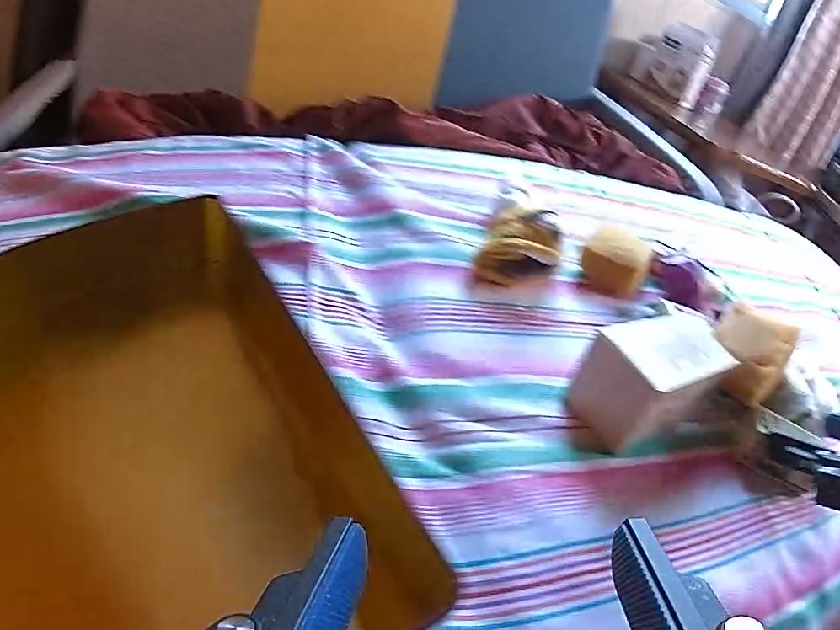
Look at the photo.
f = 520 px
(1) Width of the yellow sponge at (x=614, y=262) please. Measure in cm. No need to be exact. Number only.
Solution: 6
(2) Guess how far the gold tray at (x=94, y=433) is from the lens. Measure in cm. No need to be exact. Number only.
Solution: 20
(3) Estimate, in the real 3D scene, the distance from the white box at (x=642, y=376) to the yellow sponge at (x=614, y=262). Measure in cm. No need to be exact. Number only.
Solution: 18
